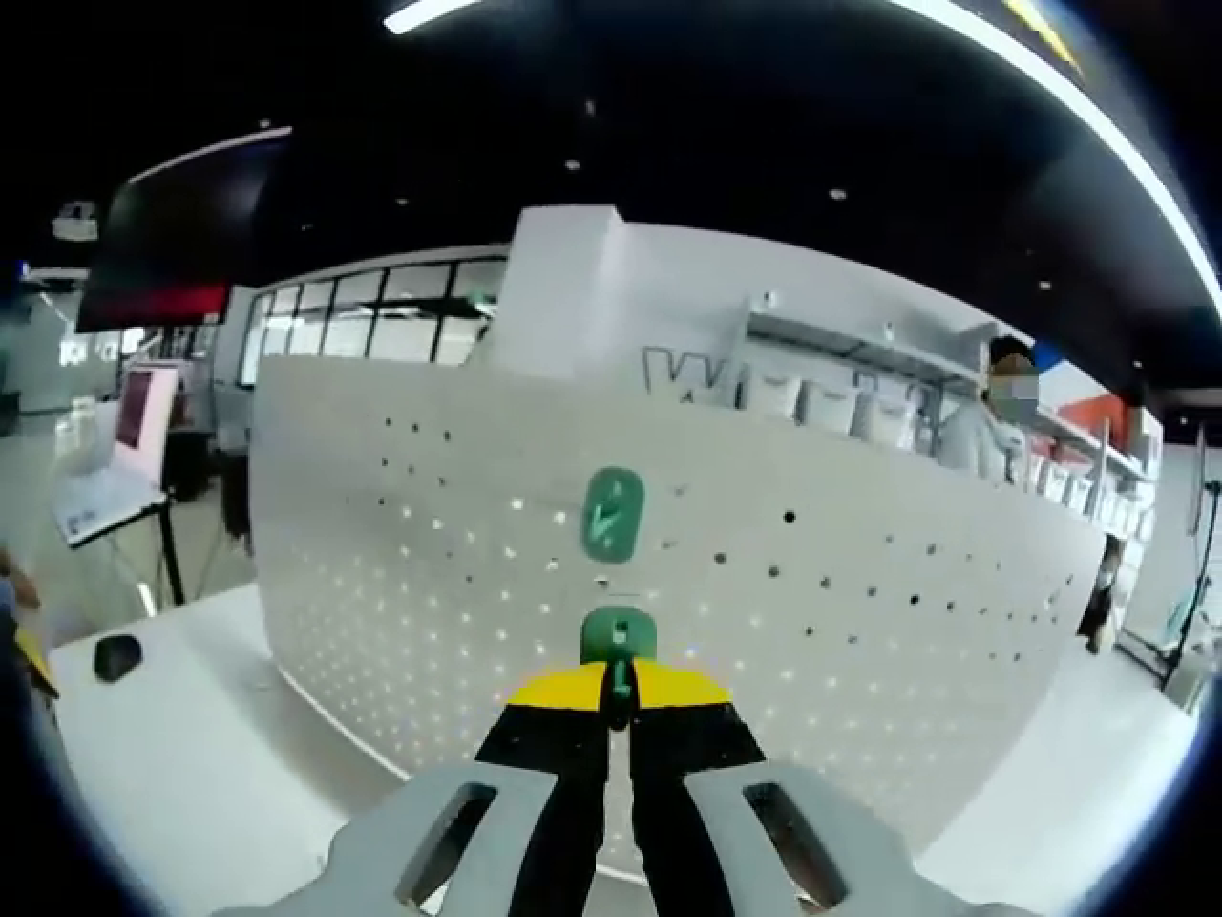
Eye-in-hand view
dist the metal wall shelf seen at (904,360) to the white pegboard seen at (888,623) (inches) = 95.8
